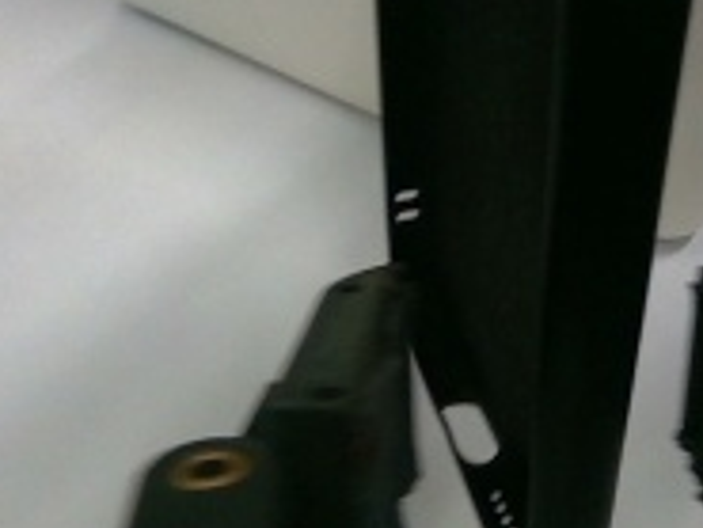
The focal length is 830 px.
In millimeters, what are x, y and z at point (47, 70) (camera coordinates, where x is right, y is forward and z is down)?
(-114, 342, -74)

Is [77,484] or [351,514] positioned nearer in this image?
[351,514]

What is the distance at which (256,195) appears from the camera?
0.951 feet

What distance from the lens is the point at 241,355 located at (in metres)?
0.24

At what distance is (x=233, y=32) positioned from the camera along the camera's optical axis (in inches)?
12.98

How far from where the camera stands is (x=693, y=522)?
200mm

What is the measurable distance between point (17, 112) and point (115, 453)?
0.16m

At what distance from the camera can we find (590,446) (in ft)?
0.30

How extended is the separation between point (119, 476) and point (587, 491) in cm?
15.3

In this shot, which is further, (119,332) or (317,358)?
(119,332)

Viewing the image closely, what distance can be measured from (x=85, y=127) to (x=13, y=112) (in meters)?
0.03

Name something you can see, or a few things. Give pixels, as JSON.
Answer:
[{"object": "case", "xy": [533, 195]}]

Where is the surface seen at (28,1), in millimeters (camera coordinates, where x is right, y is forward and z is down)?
(-132, 374, -109)

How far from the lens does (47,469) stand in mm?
221

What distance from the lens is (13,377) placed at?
24.1 centimetres

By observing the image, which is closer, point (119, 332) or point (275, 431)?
point (275, 431)

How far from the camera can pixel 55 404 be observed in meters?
0.23

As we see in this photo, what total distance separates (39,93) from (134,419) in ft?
0.52
